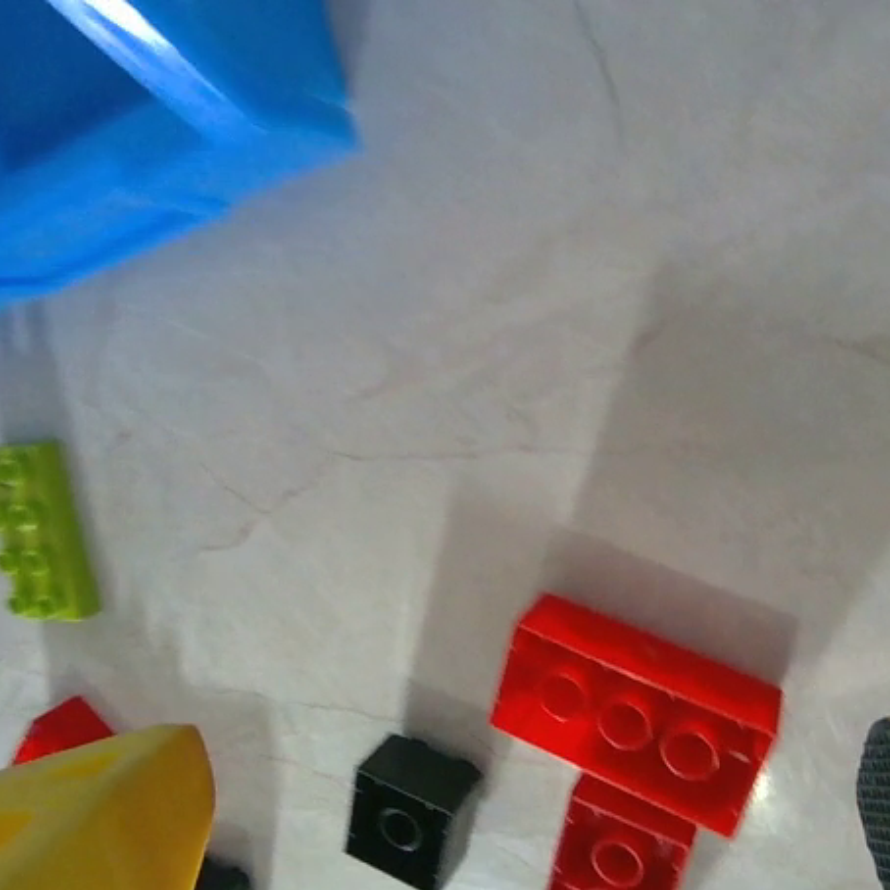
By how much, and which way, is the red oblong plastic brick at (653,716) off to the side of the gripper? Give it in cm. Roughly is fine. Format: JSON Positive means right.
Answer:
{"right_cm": 3}
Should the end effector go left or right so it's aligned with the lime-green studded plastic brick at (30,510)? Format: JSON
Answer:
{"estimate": "left"}
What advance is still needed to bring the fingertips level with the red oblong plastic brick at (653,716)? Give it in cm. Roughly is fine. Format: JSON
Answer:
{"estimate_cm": 7}
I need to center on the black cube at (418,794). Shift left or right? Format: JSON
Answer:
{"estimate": "left"}
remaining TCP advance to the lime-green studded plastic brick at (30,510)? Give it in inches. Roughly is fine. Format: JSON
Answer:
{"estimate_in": 6}
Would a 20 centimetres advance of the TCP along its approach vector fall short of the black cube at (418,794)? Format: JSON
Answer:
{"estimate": false}
